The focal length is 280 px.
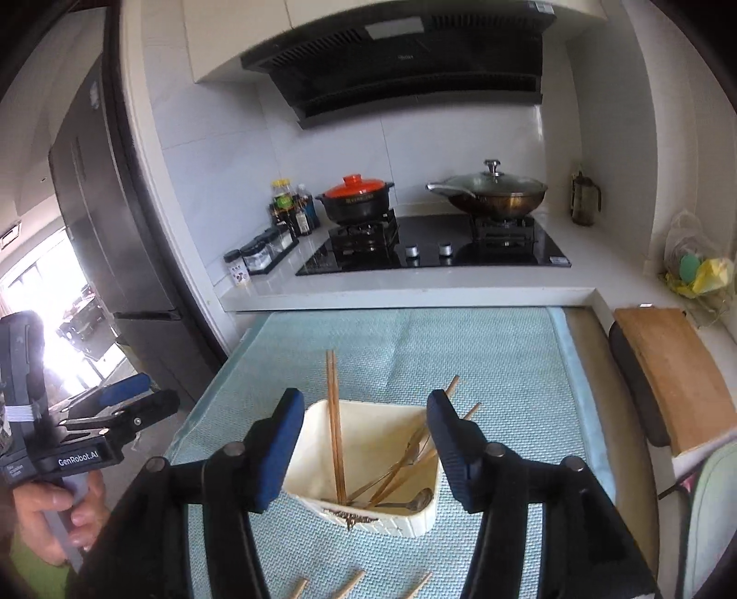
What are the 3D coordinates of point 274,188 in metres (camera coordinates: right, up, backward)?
(-0.376, 0.542, -1.051)

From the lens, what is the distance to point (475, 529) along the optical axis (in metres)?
0.260

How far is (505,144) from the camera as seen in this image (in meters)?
0.806

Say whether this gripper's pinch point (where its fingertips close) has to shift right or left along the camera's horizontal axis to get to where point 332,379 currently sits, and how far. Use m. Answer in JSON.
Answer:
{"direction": "left", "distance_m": 0.040}

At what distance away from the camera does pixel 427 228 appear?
898 millimetres

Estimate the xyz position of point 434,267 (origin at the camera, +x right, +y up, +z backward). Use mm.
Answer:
(173, 125, -676)

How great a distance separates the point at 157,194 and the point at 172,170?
9.3 cm

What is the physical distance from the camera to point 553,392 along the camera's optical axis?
1.278 feet

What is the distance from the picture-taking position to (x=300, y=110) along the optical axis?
818 millimetres

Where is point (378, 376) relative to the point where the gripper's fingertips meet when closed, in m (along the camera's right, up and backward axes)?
(0.025, -0.069, -0.386)

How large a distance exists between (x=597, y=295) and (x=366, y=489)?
1.969 ft

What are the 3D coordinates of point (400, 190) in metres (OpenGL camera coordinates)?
(0.141, 0.507, -1.038)

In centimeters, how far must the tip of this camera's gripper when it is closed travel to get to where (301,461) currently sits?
22.0

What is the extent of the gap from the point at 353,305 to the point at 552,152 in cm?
94.9

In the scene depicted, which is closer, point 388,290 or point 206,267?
point 388,290

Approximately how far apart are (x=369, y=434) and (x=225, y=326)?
0.689 meters

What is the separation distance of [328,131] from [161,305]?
0.927m

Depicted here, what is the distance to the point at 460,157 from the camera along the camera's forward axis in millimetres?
890

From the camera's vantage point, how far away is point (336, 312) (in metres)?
0.705

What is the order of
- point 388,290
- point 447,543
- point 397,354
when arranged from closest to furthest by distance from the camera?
point 447,543, point 397,354, point 388,290

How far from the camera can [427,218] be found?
3.230 ft

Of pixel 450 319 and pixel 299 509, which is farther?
pixel 450 319

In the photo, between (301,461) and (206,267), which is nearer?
(301,461)

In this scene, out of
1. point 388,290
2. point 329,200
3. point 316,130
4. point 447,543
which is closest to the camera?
point 447,543

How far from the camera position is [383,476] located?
0.339 metres

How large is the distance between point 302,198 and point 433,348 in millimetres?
849

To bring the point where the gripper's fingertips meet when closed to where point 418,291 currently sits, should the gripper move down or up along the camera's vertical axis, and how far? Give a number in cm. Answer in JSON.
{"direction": "up", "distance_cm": 9.7}
